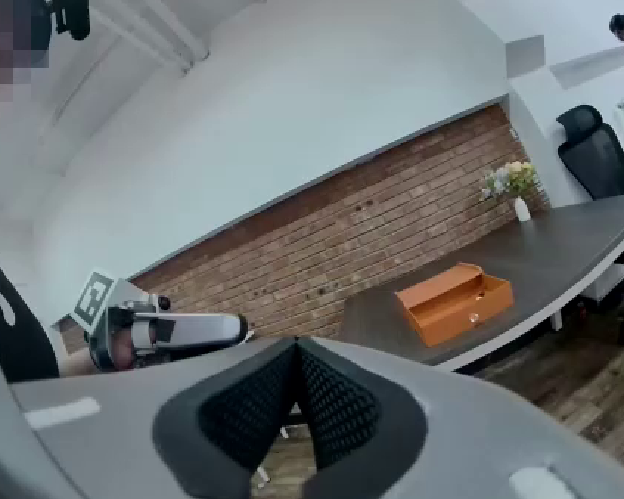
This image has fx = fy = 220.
Input: Can you tell if the box at 455,300 is more than 10 in away from the camera? Yes or no?
Output: yes
Input: Can you tell if the spot at 306,166 is more than 25 in away from the camera? Yes or no?
Output: yes
Input: Can you tell if the spot at 196,290 is more than 100 in away from the camera? Yes or no?
Output: no
Input: Can you tell if the spot at 390,211 is more than 60 in away from the camera? Yes or no?
Output: no
Input: Can you tell if the spot at 344,347 is more than 2 in away from the camera? Yes or no?
Output: yes
